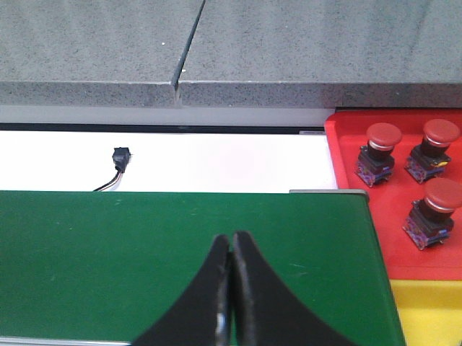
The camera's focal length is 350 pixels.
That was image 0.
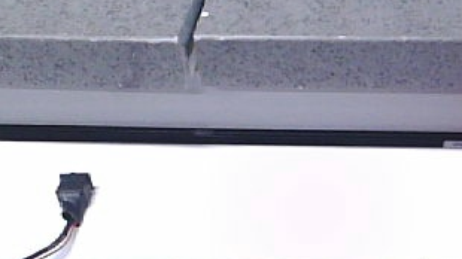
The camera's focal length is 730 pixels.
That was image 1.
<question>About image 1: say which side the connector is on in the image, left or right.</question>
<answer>left</answer>
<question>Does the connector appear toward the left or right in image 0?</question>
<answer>left</answer>
